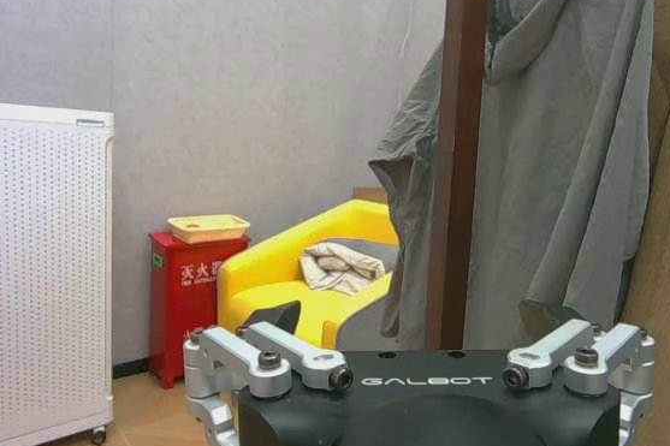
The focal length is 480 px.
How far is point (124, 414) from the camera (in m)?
1.667
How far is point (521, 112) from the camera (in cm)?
56.3
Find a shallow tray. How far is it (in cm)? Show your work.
Location: (208, 227)
Edge pixels: (171, 231), (249, 225)
Span in the image = sqrt((249 - 171)^2 + (231 - 225)^2) = 78 px
Real span: about 30.2 cm
Distance = focal length * real span / span in the image = 480 * 30.2 / 78 = 185.8 cm
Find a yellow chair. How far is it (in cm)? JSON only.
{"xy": [301, 254], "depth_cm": 208.4}
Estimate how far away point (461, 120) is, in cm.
57.3
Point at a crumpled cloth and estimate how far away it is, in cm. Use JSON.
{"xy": [341, 263], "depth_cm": 199.6}
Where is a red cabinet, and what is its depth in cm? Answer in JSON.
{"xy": [191, 303], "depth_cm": 186.3}
